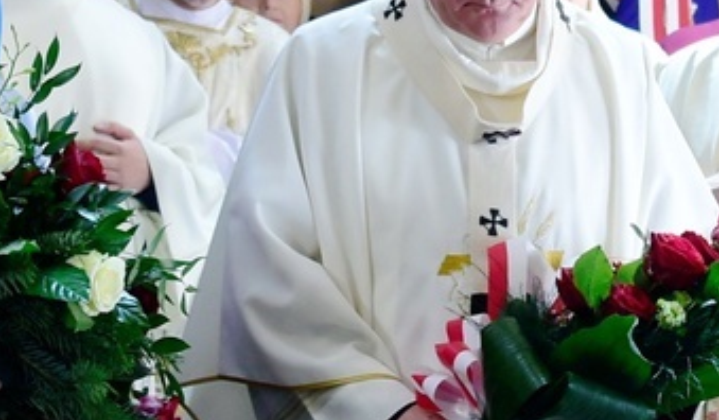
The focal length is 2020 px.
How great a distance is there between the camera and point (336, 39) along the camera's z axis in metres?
3.53

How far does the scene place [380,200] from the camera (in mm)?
3394

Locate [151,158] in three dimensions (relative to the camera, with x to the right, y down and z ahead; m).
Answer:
(-0.47, -0.12, 4.56)

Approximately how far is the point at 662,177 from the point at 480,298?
18.8 inches

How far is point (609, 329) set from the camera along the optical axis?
2741mm

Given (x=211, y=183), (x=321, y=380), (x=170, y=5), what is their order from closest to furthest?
(x=321, y=380) < (x=211, y=183) < (x=170, y=5)

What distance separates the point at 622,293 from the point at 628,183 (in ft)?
2.18

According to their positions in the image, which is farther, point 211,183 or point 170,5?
point 170,5

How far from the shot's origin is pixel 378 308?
337cm

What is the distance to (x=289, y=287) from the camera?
327 centimetres

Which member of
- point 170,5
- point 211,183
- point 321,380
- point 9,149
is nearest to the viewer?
point 9,149

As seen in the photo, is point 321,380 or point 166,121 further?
point 166,121

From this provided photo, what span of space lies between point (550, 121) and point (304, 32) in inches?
18.2

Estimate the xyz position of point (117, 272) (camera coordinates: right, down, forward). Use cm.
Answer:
(-32, 8, 271)

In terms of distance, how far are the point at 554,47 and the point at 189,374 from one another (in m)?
0.83

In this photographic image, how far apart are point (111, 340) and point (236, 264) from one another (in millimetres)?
547

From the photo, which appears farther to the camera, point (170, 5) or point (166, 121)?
point (170, 5)

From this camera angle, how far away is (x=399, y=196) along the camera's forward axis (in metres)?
3.40

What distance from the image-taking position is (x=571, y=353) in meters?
2.79

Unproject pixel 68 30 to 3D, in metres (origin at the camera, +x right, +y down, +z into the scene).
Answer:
(-0.68, -0.42, 4.73)

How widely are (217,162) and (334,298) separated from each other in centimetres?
213

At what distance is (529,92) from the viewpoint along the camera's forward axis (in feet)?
11.2

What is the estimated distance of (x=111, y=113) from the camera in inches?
188
